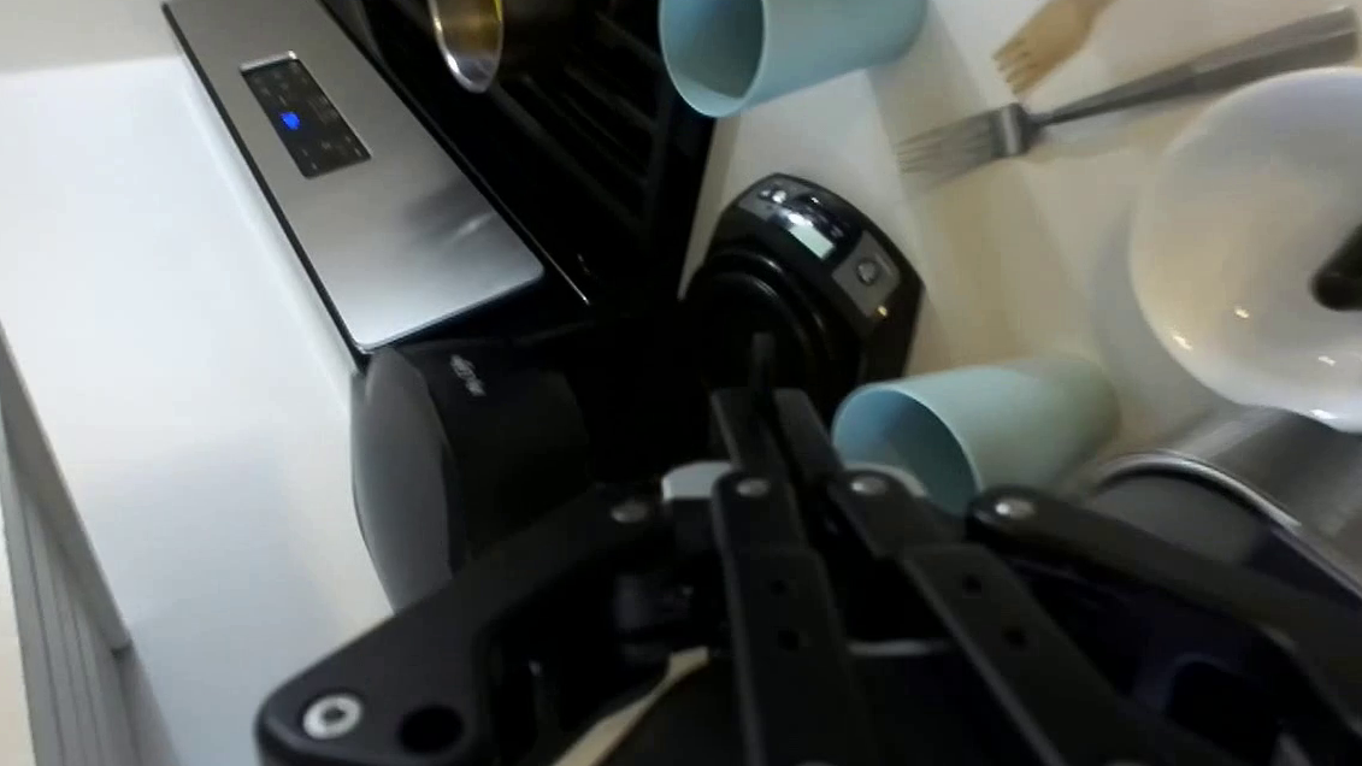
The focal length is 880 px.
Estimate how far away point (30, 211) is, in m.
1.082
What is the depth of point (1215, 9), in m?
0.363
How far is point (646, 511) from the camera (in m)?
0.120
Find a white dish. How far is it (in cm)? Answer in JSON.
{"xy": [1210, 255], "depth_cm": 37.6}
